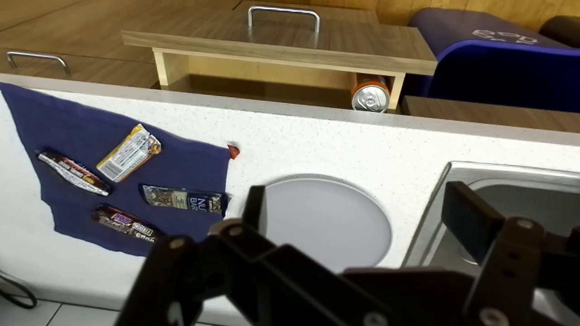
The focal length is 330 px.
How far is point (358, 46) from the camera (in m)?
0.46
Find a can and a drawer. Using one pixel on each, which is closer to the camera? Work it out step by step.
Can: at (371, 93), depth ≈ 47.7 cm
Drawer: at (99, 70), depth ≈ 60.5 cm
Compare the depths: 47.7 < 60.5
Answer: can
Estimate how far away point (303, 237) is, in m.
0.59
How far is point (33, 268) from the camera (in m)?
0.77
